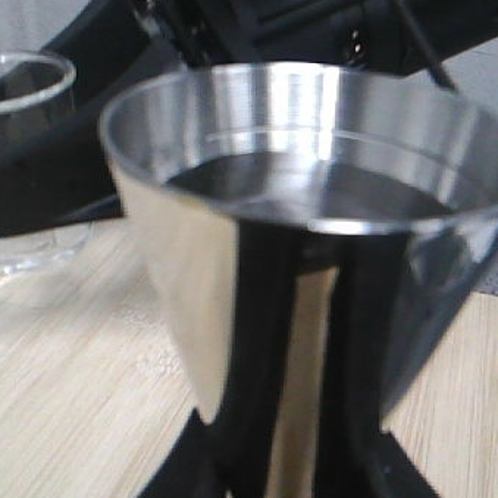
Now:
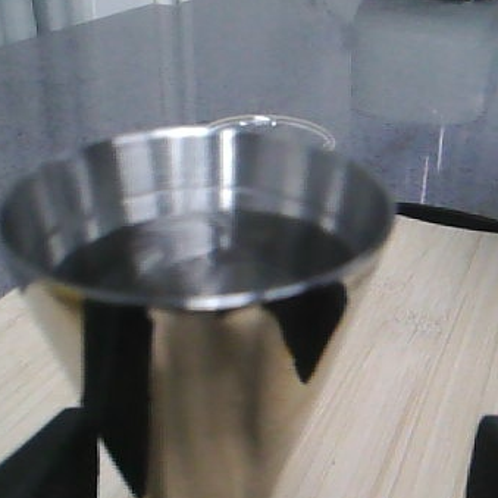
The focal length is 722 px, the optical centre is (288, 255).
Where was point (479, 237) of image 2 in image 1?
hidden
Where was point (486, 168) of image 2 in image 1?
hidden
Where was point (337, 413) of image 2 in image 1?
[48, 482]
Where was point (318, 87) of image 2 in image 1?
hidden
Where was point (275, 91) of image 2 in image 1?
hidden
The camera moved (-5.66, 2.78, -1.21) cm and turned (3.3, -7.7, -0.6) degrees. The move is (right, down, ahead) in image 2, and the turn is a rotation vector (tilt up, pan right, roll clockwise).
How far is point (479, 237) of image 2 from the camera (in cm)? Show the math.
Match in image 1: hidden, so can't triangulate
Depth by eye ≈ 33.1 cm
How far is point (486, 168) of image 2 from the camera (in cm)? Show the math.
Match in image 1: hidden, so can't triangulate
Depth by eye ≈ 45.5 cm
